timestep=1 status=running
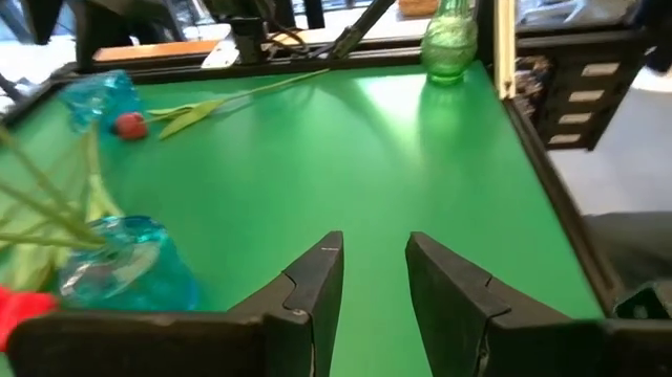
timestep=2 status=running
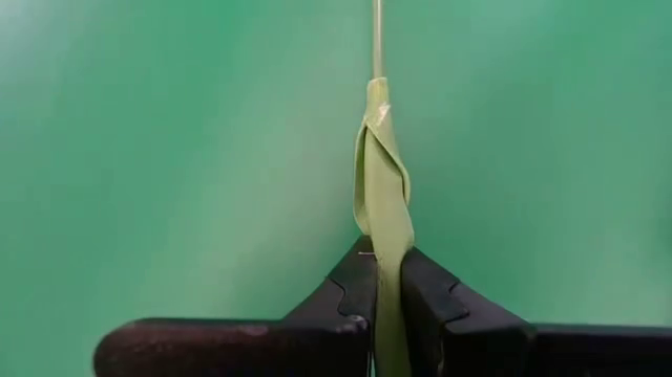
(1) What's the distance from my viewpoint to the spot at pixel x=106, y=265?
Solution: 5.6 inches
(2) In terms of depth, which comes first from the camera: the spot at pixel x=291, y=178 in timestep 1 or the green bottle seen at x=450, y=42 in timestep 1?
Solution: The spot at pixel x=291, y=178 in timestep 1
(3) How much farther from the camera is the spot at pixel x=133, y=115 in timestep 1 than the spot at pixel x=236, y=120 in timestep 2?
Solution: 12.7 inches
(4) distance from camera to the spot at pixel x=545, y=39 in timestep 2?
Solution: 5.4 inches
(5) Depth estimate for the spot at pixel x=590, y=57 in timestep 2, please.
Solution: 5.4 inches
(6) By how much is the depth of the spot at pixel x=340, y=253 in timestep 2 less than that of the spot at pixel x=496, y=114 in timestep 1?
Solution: 11.6 inches
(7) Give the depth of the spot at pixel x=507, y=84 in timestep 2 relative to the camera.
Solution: 5.4 inches
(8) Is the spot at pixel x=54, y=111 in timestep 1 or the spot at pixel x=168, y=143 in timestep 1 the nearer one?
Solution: The spot at pixel x=168, y=143 in timestep 1
